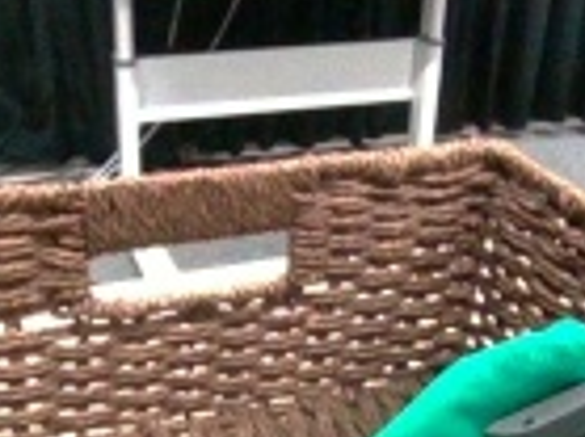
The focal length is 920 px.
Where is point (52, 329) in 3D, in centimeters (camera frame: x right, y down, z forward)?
(-9.2, 4.3, 34.1)

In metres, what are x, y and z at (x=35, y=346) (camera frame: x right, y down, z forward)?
(-0.098, 0.049, 0.341)

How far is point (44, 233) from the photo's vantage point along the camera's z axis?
1.063 feet

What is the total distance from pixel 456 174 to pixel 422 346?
0.08 m

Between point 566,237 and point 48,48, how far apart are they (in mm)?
2132

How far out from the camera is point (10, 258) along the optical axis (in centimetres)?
32.4

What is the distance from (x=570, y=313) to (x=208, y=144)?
90.23 inches

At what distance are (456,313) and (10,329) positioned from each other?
7.64 inches

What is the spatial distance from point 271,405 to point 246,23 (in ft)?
6.75

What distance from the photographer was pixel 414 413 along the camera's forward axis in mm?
220

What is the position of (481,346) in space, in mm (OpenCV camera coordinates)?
(82, 56, 403)

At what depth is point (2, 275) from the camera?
32.4 centimetres

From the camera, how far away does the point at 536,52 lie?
2.79m

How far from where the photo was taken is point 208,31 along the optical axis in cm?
234.0

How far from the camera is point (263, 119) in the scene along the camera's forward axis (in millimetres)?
2632

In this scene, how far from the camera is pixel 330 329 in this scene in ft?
1.28

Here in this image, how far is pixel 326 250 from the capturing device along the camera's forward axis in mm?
372

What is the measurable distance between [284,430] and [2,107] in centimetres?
211.8
